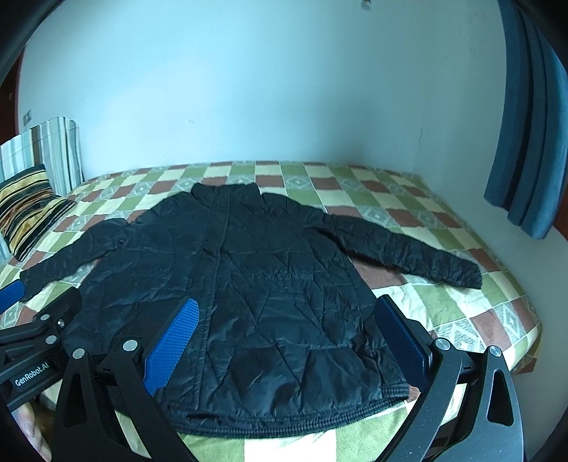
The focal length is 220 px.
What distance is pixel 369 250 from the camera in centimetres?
42.4

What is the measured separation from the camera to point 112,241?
0.381 meters

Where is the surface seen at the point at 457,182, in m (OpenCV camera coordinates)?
(0.712, -0.234, 0.691)

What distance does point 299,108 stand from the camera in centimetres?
81.6

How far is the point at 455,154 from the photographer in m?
0.677

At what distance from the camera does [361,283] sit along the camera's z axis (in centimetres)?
35.9

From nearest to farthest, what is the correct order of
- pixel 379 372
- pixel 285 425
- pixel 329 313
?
pixel 285 425, pixel 379 372, pixel 329 313

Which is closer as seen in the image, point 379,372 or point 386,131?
point 379,372

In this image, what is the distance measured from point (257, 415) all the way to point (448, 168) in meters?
1.056

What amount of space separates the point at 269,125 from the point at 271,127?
0.014 meters

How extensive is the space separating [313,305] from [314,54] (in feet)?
3.094

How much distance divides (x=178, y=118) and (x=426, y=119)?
1.199 metres

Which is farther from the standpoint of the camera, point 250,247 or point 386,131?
point 386,131

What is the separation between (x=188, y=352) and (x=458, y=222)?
87.2cm

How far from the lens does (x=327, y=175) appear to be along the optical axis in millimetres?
813

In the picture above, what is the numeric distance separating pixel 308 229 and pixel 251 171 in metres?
0.438

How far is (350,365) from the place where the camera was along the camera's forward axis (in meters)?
0.230

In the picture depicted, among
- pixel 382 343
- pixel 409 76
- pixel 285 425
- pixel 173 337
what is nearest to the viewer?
pixel 173 337

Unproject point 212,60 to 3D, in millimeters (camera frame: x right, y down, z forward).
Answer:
(-318, -744, 650)

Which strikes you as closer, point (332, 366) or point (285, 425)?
point (285, 425)

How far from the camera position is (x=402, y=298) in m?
0.350

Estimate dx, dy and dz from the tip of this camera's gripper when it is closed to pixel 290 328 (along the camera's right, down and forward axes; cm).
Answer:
(0.2, 8.6, 14.7)

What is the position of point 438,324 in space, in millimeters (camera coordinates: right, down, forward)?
(264, 153, 294)

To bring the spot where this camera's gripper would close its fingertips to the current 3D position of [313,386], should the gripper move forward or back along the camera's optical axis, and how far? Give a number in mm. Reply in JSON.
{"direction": "forward", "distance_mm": 77}

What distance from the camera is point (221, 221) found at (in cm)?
49.4

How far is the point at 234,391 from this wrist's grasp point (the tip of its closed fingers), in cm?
16.2

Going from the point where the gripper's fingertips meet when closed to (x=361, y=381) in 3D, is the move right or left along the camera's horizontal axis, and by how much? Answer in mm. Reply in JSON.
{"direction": "right", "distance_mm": 86}
